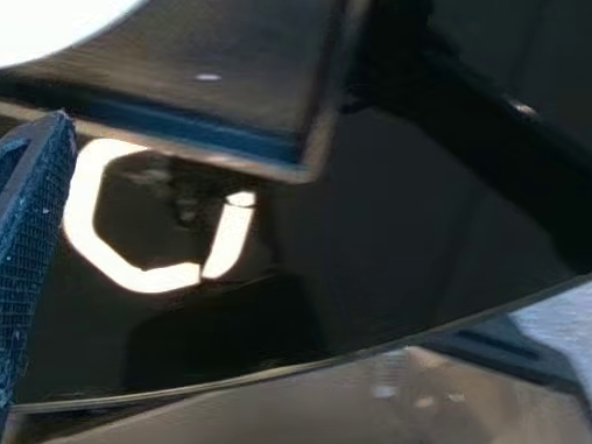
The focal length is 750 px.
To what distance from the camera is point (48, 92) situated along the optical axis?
19.4 cm

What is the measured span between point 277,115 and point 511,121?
0.215 feet

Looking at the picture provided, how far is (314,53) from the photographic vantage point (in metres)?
0.191

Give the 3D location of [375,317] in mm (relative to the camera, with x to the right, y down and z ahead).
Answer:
(25, 29, 231)

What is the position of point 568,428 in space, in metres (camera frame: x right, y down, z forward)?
(0.180, 0.136, 0.502)

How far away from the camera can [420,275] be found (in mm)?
226

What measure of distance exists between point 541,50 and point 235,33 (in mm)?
82

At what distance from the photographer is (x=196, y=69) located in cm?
19.1

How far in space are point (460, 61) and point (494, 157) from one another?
0.030 meters

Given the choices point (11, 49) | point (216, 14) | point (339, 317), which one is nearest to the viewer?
point (11, 49)

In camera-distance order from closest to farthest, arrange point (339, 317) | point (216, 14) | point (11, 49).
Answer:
point (11, 49) → point (216, 14) → point (339, 317)

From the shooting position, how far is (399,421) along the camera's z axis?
48.6 cm

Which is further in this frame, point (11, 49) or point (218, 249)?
point (218, 249)

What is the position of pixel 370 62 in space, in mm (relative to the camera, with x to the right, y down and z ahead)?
(20, -43, 198)

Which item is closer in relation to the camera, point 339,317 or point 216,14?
point 216,14

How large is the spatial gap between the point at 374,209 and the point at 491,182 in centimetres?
3.4

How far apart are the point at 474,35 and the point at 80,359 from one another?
0.149 meters

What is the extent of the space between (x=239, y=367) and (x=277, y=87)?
3.58 inches

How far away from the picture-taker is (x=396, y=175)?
212 mm

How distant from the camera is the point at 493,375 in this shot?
0.473 meters

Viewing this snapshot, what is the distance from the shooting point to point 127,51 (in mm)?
189

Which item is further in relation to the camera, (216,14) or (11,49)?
(216,14)

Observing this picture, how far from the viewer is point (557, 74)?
20.2cm
